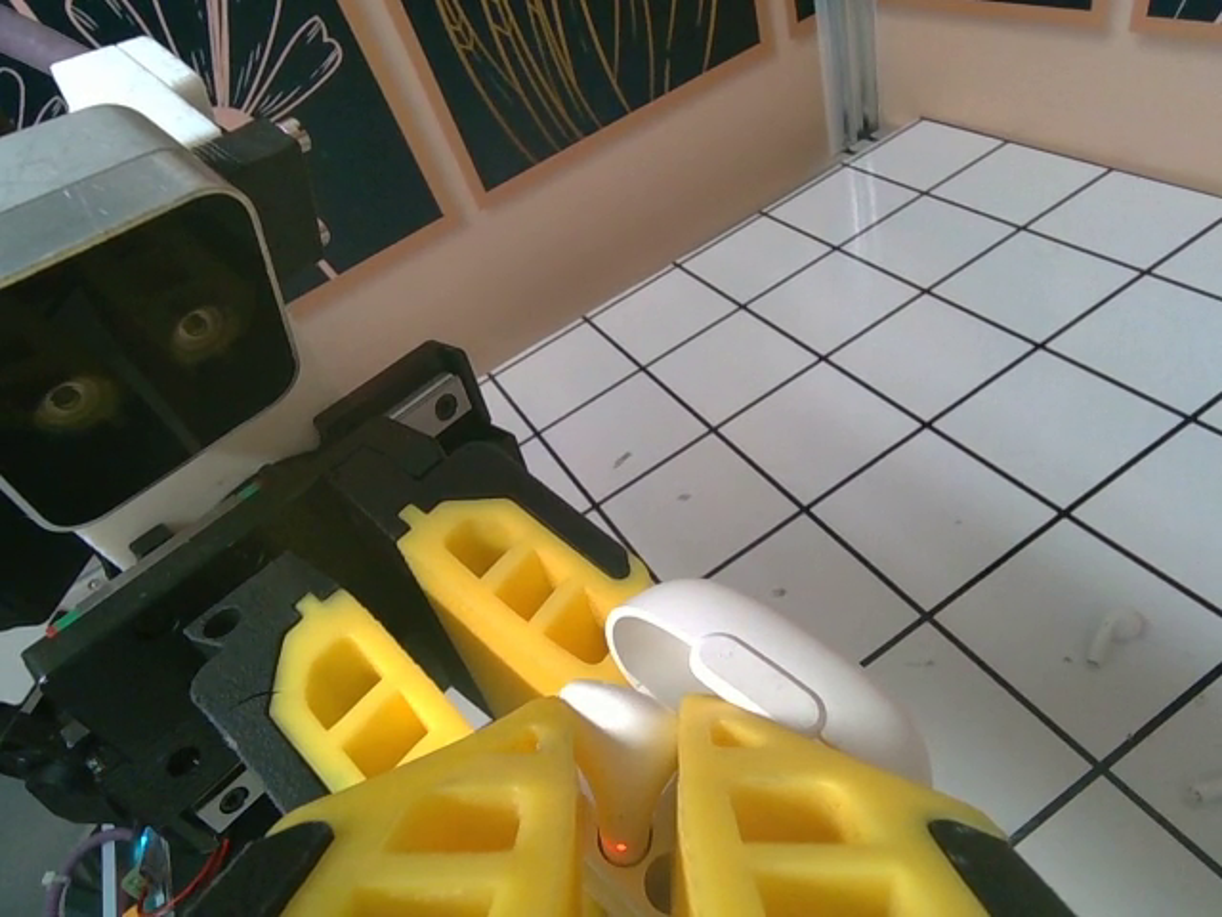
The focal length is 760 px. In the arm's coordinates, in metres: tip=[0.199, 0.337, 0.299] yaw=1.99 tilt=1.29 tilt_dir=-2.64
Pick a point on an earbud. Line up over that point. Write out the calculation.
Earbud: pixel (625, 734)
Going straight down, the gripper lands at: (627, 744)
Gap right in the image ~ 0.001 m
Gap up in the image ~ -0.002 m
Image right, in the arm's axes = (cos(yaw), sin(yaw)) = (cos(1.99), sin(1.99)) = (-0.407, 0.913)
Image up, in the arm's axes = (-sin(yaw), cos(yaw)) = (-0.913, -0.407)
Move = gap right * image right + gap up * image up = 0.001 * (-0.407, 0.913) + (-0.002) * (-0.913, -0.407) = (0.001, 0.002) m
Target = tip + move = (0.199, 0.337) + (0.001, 0.002) = (0.200, 0.339) m
Distance to move = sqrt(0.001**2 + 0.002**2) = 0.002 m
Lined up to begin with (within 0.02 m)? 0.002 < 0.02, so yes
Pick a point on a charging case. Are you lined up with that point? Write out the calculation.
Charging case: pixel (690, 635)
Going straight down, the gripper lands at: (627, 744)
Gap right in the image ~ 0.010 m
Gap up in the image ~ 0.009 m
Image right, in the arm's axes = (cos(yaw), sin(yaw)) = (cos(1.99), sin(1.99)) = (-0.407, 0.913)
Image up, in the arm's axes = (-sin(yaw), cos(yaw)) = (-0.913, -0.407)
Move = gap right * image right + gap up * image up = 0.010 * (-0.407, 0.913) + 0.009 * (-0.913, -0.407) = (-0.012, 0.005) m
Target = tip + move = (0.199, 0.337) + (-0.012, 0.005) = (0.187, 0.342) m
Distance to move = sqrt((-0.012)**2 + 0.005**2) = 0.013 m
Lined up (within 0.02 m)? 0.013 < 0.02, so yes
